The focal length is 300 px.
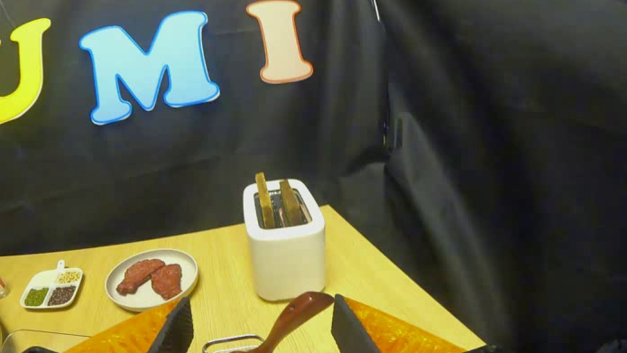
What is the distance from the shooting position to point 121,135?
61.7cm

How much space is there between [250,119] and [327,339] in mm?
648

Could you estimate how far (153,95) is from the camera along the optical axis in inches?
24.79

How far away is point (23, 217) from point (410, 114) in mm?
1256

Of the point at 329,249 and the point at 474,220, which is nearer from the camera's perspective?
the point at 329,249

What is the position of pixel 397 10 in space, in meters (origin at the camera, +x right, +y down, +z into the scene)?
(0.304, -0.609, 0.775)

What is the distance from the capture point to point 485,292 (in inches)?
26.90

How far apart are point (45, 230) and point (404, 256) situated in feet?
3.75

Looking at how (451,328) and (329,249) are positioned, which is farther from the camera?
(329,249)

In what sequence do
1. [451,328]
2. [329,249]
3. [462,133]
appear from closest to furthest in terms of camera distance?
[451,328]
[329,249]
[462,133]

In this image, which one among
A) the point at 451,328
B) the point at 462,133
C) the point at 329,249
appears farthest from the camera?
the point at 462,133

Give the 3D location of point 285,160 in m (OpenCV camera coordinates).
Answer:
(-0.082, -0.055, 0.860)

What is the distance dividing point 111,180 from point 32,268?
38.3 cm

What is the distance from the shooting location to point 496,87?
599mm

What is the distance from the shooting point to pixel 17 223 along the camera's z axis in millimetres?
494

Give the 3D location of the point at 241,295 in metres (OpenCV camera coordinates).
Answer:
(-0.121, 0.242, 0.464)

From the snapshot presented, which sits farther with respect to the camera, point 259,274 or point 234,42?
point 234,42

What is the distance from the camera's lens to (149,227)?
0.70m

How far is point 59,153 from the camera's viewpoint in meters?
0.54

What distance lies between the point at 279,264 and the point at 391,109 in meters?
0.72

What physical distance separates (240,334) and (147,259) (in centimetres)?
31.2

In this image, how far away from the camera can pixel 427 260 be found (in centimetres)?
83.4

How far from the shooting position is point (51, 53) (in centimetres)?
44.9
